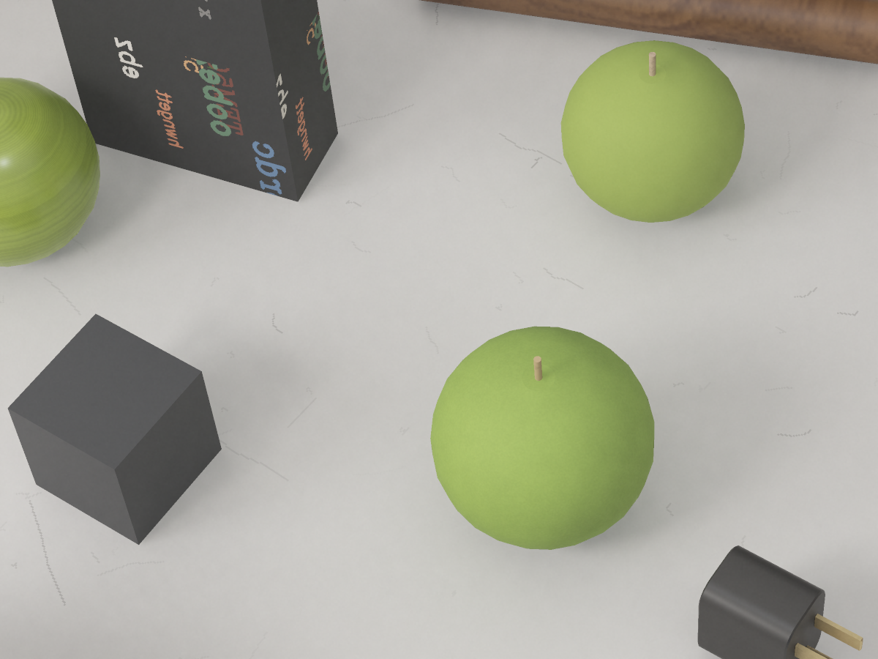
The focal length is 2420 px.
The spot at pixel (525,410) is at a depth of 0.784 m.
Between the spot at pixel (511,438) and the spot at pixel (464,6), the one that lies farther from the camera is the spot at pixel (464,6).
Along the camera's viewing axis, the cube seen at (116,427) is 0.817 m out.
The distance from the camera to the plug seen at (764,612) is 0.767 m.
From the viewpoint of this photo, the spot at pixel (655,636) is 0.808 m away.
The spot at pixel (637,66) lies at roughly 0.879 m from the camera.
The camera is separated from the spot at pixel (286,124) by 0.899 m.
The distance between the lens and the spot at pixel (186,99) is 0.910 m.
